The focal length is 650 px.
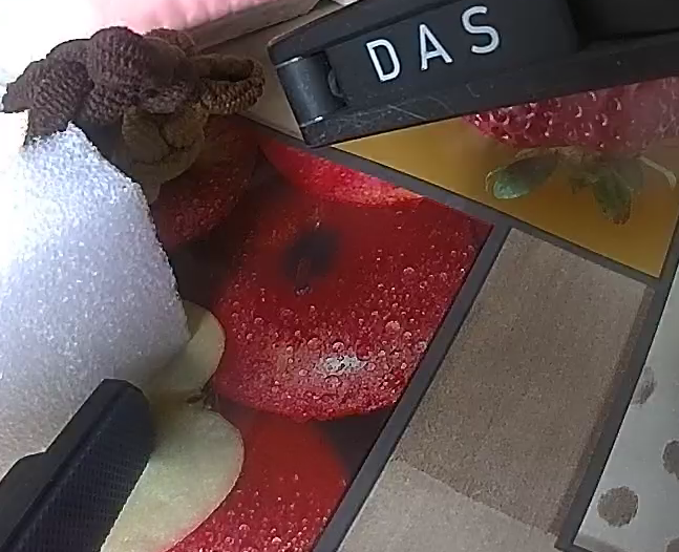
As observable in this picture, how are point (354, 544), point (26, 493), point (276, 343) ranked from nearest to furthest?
point (26, 493) < point (354, 544) < point (276, 343)

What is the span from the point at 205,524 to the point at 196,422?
20mm

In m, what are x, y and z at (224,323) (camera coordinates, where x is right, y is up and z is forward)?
(-0.024, -0.010, 0.133)

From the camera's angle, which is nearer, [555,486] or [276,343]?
[555,486]

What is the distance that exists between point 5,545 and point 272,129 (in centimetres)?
11.3

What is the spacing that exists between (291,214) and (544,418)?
7.0 centimetres

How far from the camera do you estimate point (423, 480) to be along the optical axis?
113 millimetres

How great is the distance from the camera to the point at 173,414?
125 mm

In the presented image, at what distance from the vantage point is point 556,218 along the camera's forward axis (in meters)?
0.135

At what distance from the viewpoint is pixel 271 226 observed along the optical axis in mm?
143

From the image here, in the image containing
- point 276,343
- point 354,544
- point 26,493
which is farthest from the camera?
point 276,343

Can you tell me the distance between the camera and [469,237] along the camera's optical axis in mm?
136

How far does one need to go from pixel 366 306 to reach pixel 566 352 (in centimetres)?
4.1

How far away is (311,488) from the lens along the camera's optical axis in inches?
4.50

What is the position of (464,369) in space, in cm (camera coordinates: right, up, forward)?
(2.4, -1.8, 12.2)

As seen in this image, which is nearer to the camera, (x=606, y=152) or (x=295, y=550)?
(x=295, y=550)

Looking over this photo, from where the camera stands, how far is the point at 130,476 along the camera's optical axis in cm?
10.8

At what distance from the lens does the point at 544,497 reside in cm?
10.8

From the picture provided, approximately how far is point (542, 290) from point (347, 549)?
0.064 m

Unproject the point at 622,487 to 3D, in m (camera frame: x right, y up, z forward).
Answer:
(0.050, -0.040, 0.106)

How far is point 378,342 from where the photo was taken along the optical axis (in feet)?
0.417

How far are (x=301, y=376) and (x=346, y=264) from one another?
0.085ft
